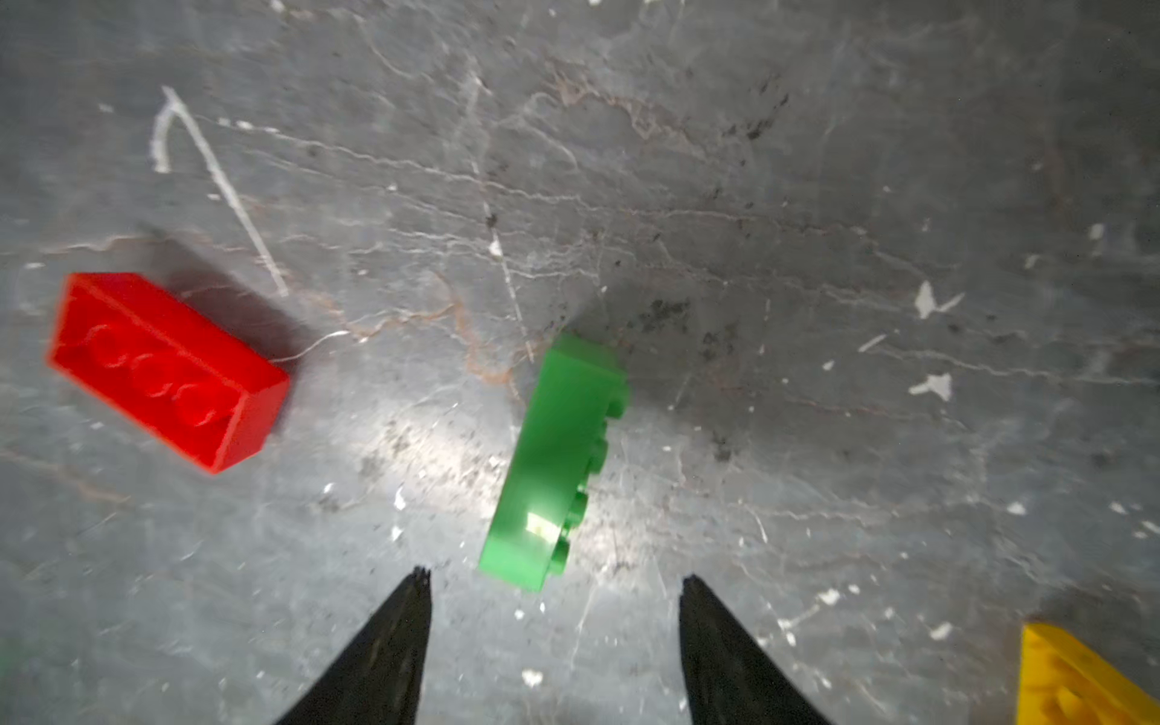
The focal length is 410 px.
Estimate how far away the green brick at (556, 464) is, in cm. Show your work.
Physical span: about 2.1 cm
Endpoints: (514, 451), (590, 475)
Span in the image = sqrt((590 - 514)^2 + (475 - 451)^2) = 80 px
Depth = focal length * physical span / span in the image = 410 * 2.1 / 80 = 10.8 cm
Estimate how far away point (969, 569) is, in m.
0.131
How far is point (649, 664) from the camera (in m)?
0.152
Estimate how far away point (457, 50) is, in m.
0.118
